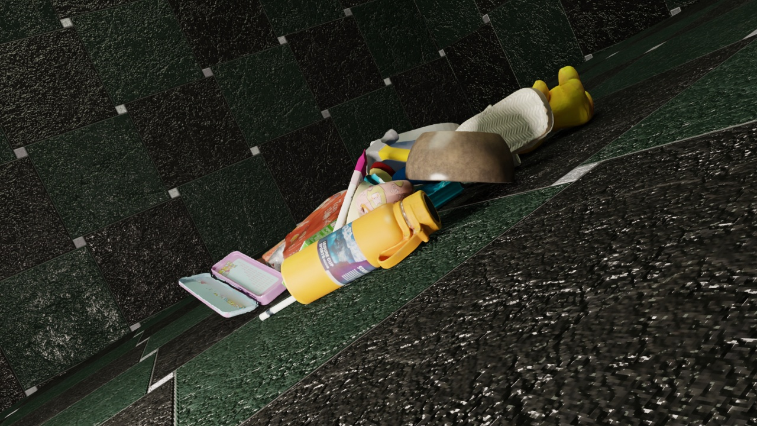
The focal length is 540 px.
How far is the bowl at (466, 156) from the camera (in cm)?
81.6
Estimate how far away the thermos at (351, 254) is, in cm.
76.9
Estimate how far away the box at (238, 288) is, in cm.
108.7
